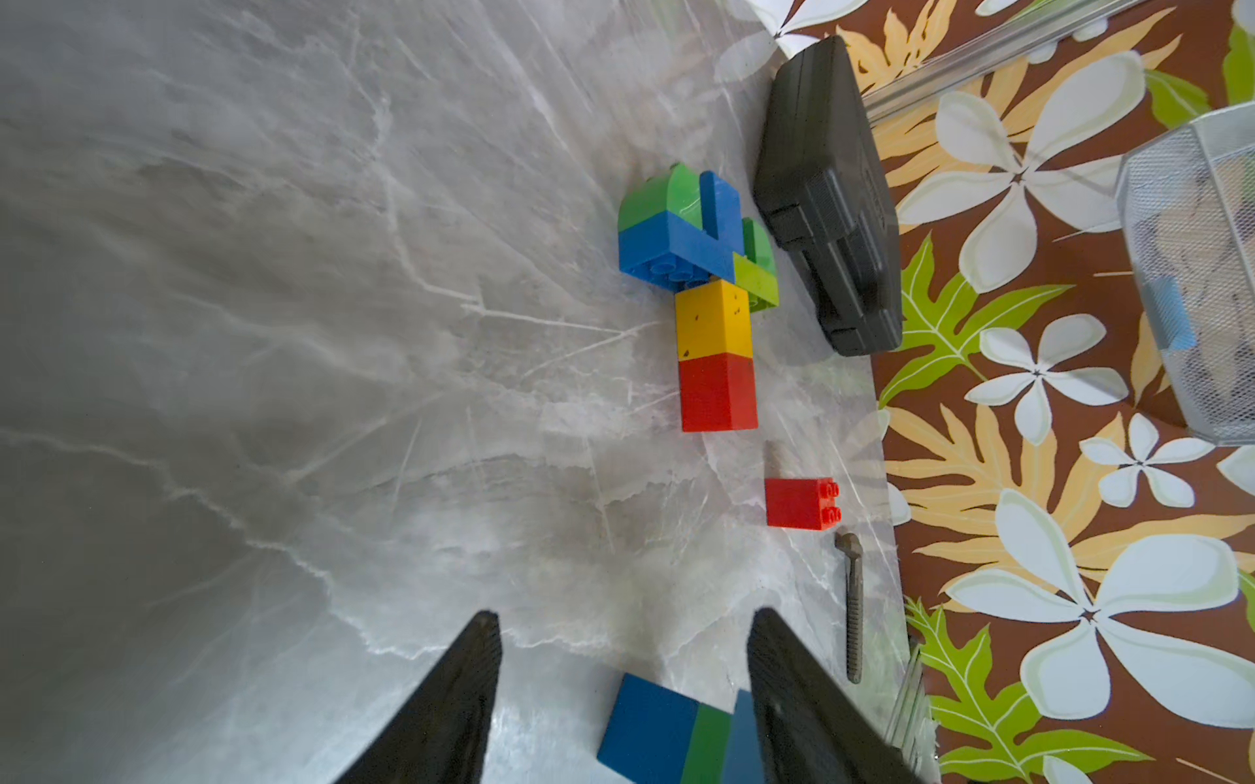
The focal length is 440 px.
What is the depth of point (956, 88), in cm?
59.6
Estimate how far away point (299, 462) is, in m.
0.116
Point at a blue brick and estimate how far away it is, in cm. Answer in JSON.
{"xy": [642, 749], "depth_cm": 17.2}
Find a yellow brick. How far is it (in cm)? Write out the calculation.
Pixel: (712, 308)
Opposite edges: (711, 280), (715, 354)
Size in pixels = √((715 − 711)² + (354 − 280)²) = 74 px
Physical size ≈ 3.8 cm
Distance from the camera = focal length × physical size / size in pixels = 440 × 3.8 / 74 = 22.6 cm
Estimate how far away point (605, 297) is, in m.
0.215
